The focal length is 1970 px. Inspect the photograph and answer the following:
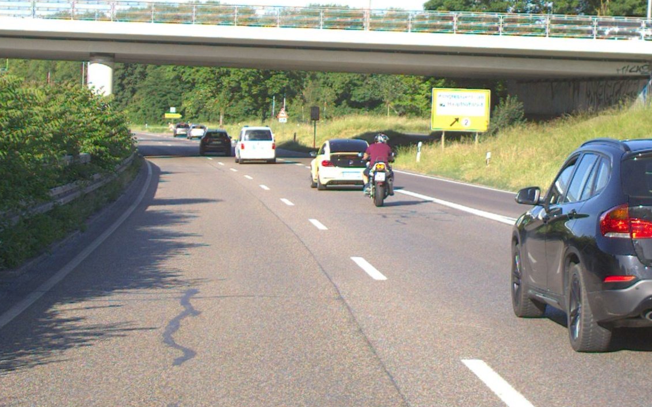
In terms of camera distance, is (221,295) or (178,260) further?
(178,260)

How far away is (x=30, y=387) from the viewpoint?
475 inches

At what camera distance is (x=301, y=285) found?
66.9ft

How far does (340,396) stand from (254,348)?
274 cm

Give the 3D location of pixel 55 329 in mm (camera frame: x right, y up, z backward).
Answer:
(-2173, -1004, -15804)

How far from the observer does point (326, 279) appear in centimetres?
2148

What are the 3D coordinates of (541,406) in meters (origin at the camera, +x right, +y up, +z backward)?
(1.24, -1.16, -11.39)

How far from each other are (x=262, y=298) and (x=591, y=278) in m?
4.93

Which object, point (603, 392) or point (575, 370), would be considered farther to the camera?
point (575, 370)

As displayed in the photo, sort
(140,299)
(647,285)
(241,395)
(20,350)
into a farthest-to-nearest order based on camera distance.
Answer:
(140,299) → (20,350) → (647,285) → (241,395)

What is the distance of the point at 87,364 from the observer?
1334cm

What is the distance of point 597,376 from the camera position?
12.8m

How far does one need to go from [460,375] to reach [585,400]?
4.36 ft

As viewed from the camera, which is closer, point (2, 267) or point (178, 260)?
point (2, 267)

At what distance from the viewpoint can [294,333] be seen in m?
15.5

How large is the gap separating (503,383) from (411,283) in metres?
8.48

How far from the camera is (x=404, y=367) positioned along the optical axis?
521 inches

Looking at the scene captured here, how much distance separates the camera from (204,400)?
11.6 meters

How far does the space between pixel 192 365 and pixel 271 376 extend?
27.9 inches

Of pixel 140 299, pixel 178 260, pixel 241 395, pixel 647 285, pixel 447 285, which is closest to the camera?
pixel 241 395

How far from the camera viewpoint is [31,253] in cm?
2174

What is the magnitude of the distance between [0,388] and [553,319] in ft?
18.1

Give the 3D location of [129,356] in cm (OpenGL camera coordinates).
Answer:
(-137, -107, -1382)
